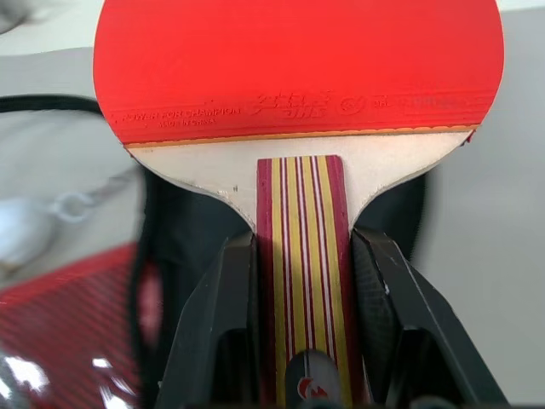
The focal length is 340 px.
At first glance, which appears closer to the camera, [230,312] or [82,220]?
[230,312]

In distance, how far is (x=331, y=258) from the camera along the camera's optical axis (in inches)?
3.24

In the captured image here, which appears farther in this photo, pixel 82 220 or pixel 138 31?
pixel 82 220

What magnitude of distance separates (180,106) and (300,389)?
0.088m

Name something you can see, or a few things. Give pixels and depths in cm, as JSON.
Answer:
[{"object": "table tennis paddle", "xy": [298, 60], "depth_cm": 10.7}]

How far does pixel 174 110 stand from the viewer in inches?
4.31

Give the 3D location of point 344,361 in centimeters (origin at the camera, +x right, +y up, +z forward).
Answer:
(1.7, -3.4, 7.4)

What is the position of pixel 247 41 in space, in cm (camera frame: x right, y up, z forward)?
(-0.7, 5.3, 10.9)

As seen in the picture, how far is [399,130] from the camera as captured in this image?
105 millimetres

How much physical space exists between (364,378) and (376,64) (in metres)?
0.090

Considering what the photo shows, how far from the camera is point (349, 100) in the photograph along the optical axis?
0.106 meters

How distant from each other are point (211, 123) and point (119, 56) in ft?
0.128

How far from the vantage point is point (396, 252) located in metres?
0.074

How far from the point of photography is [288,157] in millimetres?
102

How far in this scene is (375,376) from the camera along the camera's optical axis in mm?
67

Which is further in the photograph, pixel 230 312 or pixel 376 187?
pixel 376 187

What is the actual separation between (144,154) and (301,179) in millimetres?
52

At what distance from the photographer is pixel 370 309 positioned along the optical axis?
71 millimetres
